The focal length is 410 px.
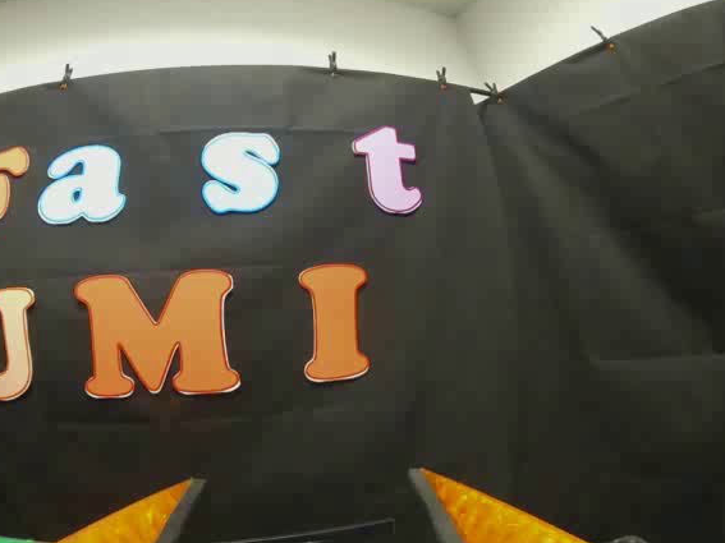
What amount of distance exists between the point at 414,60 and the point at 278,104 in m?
0.745

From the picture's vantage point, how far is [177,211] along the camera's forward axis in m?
0.900

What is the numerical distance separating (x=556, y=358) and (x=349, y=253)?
699 millimetres

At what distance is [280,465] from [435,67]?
171.8 cm

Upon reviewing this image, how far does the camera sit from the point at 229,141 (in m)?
0.982

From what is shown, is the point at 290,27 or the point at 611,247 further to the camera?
the point at 290,27

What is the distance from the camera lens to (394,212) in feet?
3.708

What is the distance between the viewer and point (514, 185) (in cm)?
128.9

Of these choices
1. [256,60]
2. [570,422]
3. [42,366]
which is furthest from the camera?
[256,60]

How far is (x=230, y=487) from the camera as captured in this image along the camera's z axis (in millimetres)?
831

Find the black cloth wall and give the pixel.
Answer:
(625, 325)

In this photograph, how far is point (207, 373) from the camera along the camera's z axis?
0.865 m

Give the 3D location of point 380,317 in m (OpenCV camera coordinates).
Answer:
(0.047, 0.134, 1.052)

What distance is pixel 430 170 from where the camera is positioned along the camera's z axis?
1.217 metres

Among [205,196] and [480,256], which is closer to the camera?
[205,196]

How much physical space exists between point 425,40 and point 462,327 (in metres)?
1.401

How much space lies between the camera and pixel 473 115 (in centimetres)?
136.6

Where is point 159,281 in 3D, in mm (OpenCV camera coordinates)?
(-459, 20, 856)
